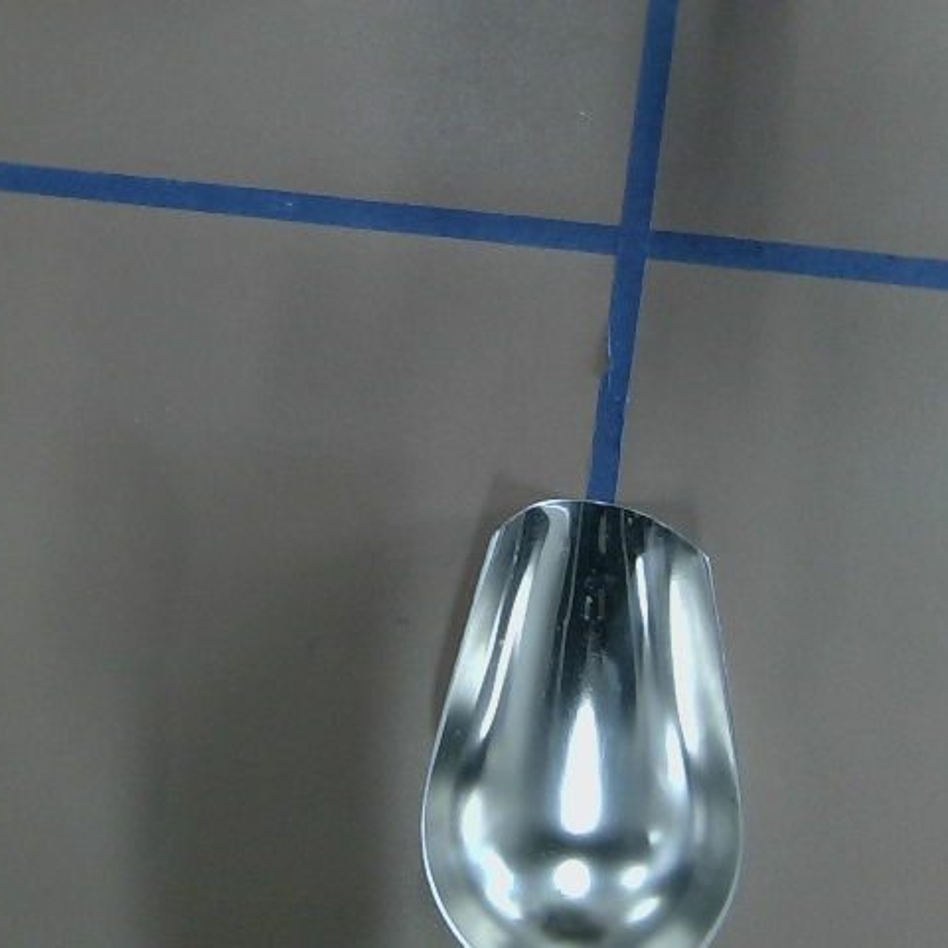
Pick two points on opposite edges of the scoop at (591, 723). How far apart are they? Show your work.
True size ~ 9.3 cm
Edge pixels: (441, 723), (729, 723)
Apparent size = 729 - 441 = 288 px
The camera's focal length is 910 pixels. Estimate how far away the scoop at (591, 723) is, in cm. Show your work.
Depth = focal length * true size / apparent size = 910 * 9.3 / 288 = 29.4 cm
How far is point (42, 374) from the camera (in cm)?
32.0
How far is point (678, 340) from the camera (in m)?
0.310
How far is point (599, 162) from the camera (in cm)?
31.0
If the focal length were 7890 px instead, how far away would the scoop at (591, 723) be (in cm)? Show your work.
Depth = focal length * true size / apparent size = 7890 * 9.3 / 288 = 254.8 cm
